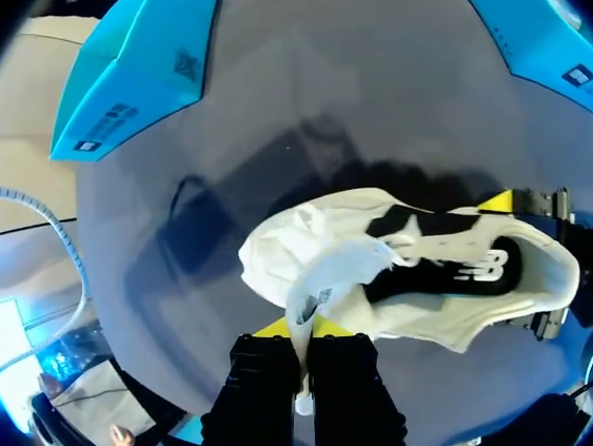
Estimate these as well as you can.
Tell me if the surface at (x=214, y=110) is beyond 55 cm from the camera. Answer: nope
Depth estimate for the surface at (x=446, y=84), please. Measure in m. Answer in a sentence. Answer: From the viewpoint of this photo, the surface at (x=446, y=84) is 0.162 m away.
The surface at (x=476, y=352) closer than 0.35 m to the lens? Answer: yep
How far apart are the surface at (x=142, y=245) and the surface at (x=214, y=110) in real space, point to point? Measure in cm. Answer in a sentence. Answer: The estimated distance from the surface at (x=214, y=110) to the surface at (x=142, y=245) is 24.5 cm.
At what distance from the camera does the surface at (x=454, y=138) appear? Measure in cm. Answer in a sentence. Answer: The surface at (x=454, y=138) lies at roughly 16.9 cm from the camera.
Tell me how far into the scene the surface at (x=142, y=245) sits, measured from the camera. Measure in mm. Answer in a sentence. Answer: From the viewpoint of this photo, the surface at (x=142, y=245) is 309 mm away.
